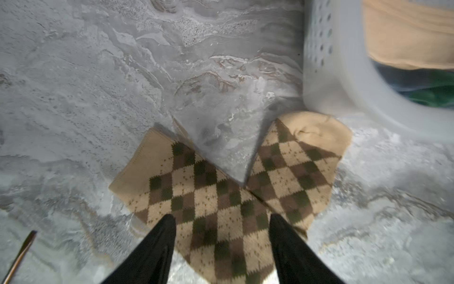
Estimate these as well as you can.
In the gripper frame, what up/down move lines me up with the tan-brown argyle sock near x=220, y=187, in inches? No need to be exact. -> 1 in down.
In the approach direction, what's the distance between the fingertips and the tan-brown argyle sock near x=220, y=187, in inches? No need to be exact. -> Roughly 2 in.
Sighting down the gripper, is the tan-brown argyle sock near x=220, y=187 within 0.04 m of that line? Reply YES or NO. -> YES.
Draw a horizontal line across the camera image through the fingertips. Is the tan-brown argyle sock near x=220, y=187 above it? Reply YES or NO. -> YES.
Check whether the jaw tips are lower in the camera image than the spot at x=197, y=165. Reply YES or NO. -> YES.
